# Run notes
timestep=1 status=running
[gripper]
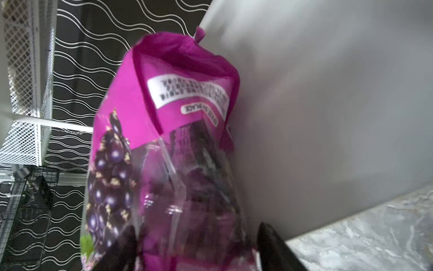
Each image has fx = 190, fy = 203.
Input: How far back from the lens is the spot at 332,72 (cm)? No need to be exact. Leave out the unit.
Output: 9
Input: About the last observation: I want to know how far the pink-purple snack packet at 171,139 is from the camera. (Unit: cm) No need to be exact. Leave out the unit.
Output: 8
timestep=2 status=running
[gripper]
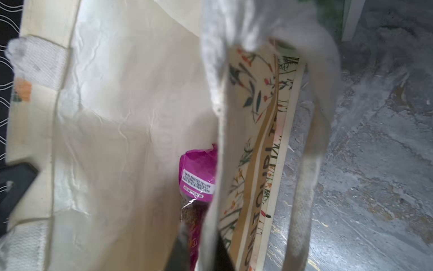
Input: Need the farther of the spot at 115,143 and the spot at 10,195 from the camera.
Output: spot at 115,143
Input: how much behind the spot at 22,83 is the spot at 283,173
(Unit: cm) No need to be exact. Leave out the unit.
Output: 18
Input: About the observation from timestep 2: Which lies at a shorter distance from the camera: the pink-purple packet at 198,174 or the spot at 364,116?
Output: pink-purple packet at 198,174
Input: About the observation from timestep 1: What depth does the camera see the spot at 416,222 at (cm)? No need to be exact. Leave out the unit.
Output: 18
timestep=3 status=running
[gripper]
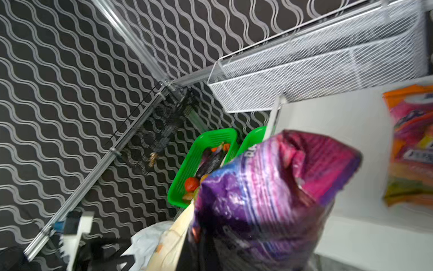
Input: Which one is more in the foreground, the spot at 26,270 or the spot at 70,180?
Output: spot at 26,270
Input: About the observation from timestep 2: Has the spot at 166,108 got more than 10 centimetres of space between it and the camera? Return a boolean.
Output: True
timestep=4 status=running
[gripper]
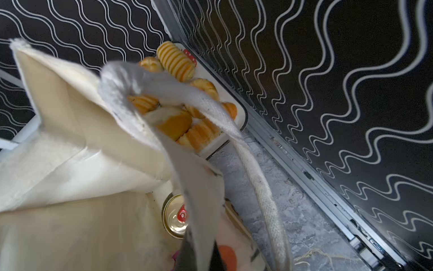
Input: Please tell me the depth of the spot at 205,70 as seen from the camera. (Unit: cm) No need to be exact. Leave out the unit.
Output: 50
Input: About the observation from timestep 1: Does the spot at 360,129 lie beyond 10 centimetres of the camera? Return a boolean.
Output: False
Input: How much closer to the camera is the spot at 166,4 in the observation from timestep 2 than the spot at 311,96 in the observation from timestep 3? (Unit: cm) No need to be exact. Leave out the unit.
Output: 23
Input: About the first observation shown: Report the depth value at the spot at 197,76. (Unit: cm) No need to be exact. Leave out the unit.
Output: 10
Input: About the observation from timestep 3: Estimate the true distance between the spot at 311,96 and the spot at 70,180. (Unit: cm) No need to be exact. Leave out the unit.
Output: 75
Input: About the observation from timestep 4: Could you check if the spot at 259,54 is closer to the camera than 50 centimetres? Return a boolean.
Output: True
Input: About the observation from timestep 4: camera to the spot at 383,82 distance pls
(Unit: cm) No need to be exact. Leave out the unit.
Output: 14
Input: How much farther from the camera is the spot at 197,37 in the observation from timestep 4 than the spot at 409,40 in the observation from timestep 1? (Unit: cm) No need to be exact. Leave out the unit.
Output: 41
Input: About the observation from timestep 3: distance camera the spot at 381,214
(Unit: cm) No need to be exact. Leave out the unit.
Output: 21
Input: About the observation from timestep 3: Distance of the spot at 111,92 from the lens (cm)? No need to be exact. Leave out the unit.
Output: 69
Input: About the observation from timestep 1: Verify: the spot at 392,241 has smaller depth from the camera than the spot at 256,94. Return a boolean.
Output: False
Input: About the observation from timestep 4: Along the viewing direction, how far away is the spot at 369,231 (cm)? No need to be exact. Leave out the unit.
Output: 37
